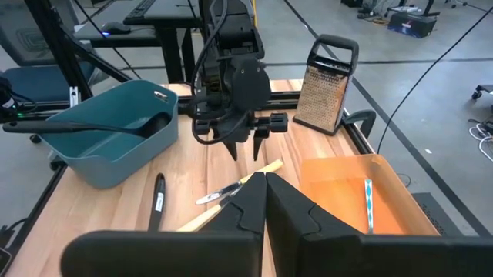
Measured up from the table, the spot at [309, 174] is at 3 cm.
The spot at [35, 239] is 0 cm above the table.
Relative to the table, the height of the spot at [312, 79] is 13 cm.
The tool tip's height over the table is 37 cm.
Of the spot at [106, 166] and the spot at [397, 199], the spot at [397, 199] is lower.
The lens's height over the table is 46 cm.
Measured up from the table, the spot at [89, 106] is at 10 cm.
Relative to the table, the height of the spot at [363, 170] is 3 cm.
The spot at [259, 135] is 14 cm above the table.
